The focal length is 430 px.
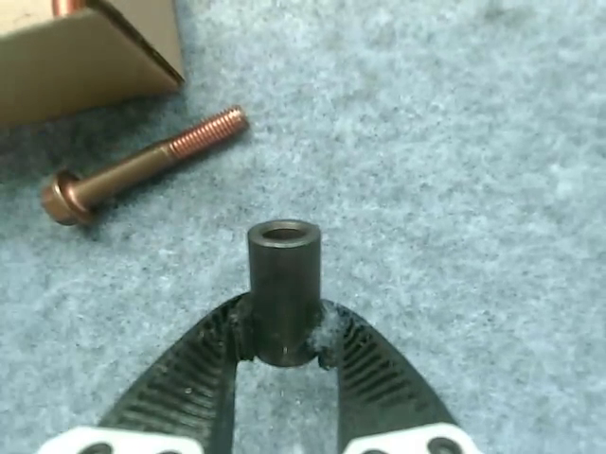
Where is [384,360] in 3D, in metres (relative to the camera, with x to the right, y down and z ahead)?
(0.016, 0.031, 0.099)

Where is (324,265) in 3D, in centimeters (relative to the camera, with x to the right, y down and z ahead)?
(0.4, 1.3, 14.7)

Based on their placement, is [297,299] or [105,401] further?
[105,401]

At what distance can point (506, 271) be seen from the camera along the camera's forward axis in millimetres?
140

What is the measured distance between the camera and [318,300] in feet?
0.368

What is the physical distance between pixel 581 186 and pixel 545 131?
21mm

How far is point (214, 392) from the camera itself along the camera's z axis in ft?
0.288

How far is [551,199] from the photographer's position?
0.458 ft

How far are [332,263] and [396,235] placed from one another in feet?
0.078

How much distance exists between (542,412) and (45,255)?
7.15 inches

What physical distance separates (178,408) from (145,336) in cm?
7.9

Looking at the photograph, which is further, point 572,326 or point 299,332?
point 572,326

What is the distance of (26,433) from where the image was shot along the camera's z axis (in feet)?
0.518

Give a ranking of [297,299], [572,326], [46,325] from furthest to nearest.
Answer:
[46,325] → [572,326] → [297,299]

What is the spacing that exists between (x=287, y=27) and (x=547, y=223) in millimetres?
111

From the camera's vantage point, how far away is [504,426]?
0.139 meters

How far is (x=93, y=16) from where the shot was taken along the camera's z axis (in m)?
0.107

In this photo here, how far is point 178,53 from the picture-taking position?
15.1 centimetres

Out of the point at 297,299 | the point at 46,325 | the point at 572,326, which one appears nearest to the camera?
the point at 297,299

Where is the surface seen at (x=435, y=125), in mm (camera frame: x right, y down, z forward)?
(41, -35, 145)

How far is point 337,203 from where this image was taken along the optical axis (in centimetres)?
14.7

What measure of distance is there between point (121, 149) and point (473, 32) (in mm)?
131

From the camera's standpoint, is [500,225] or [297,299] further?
[500,225]
